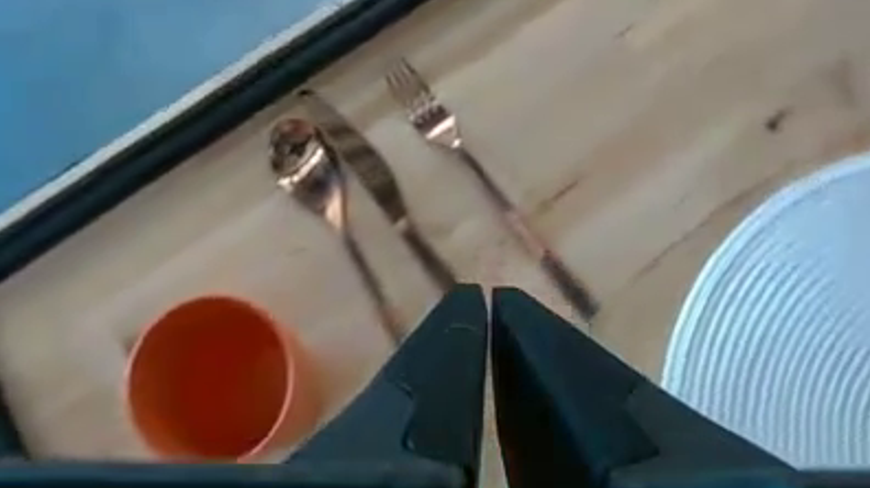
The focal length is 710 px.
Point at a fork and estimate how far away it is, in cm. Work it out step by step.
Position in the image: (429, 115)
Opposite edges: (390, 71), (596, 311)
Size in the image = sqrt((596 - 390)^2 + (311 - 71)^2) = 316 px
Actual size ≈ 20.2 cm
Depth = focal length * actual size / size in the image = 710 * 20.2 / 316 = 45.4 cm
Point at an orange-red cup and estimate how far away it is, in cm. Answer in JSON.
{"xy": [220, 379], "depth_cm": 39.2}
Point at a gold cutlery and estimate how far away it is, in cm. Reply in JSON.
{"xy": [348, 139], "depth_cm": 46.0}
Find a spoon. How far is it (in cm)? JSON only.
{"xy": [308, 172], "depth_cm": 45.4}
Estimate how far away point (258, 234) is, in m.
0.447
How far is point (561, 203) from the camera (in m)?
0.432
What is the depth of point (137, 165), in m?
0.461
